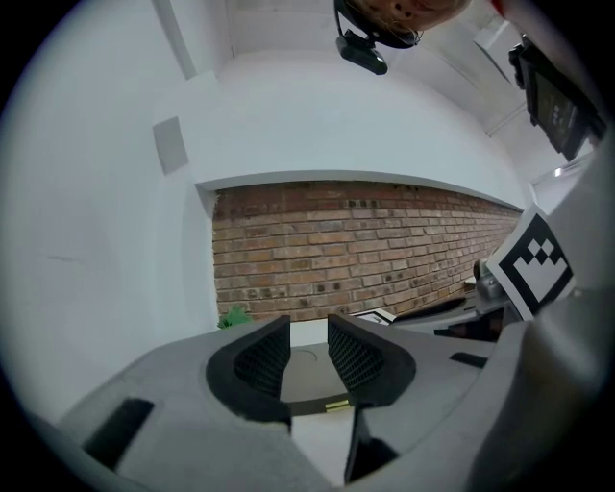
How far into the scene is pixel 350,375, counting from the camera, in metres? I'd say 0.075 metres.
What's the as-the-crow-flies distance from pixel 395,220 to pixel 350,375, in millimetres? It's about 860 millimetres.
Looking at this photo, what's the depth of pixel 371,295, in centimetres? It's about 68.3 centimetres away.
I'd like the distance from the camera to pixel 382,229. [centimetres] About 73.7 centimetres.
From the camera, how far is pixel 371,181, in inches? Looks like 30.4 inches.
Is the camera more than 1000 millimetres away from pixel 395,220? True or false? False
